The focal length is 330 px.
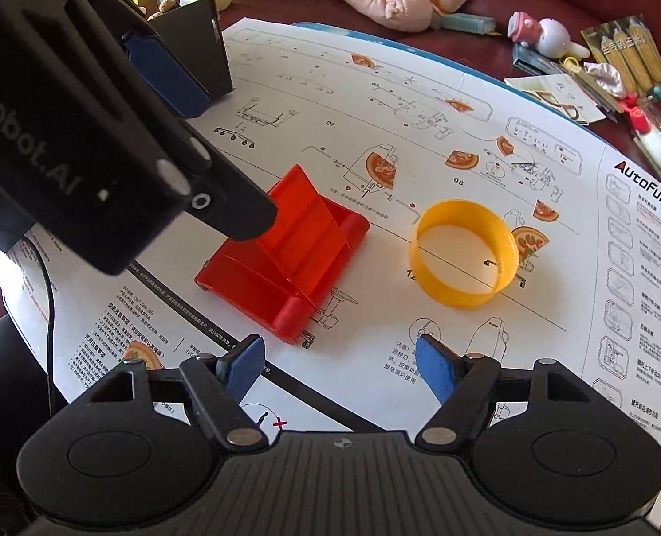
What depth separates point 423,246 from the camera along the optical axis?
0.24 metres

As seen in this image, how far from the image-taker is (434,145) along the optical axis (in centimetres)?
29.5

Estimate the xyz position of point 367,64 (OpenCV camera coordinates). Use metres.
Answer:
(0.047, -0.265, 0.371)

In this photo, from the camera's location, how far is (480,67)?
0.47m

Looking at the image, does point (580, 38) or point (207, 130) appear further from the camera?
point (580, 38)

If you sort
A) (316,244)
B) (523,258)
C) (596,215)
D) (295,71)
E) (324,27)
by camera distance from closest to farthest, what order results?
(316,244) → (523,258) → (596,215) → (295,71) → (324,27)

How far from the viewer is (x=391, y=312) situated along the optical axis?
213 millimetres

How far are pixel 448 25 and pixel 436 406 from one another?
2.703 feet

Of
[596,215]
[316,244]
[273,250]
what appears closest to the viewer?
[273,250]

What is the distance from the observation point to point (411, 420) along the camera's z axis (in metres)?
0.18

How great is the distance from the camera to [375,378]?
192 mm

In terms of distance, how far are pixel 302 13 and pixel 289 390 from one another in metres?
0.68

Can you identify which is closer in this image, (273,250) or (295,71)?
(273,250)

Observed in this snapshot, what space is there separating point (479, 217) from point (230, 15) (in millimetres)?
617

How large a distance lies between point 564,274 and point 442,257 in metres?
0.12

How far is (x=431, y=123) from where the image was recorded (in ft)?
1.03

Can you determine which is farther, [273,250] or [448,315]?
[448,315]

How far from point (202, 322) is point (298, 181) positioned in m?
0.11

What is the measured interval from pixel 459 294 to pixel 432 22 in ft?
2.36

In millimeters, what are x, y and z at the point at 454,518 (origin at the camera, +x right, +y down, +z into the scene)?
(17, 35, 34)

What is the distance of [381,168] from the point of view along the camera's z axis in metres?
0.27

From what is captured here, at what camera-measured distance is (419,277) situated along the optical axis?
216 mm

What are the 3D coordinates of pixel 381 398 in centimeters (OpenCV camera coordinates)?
(3.0, 7.8, 18.6)
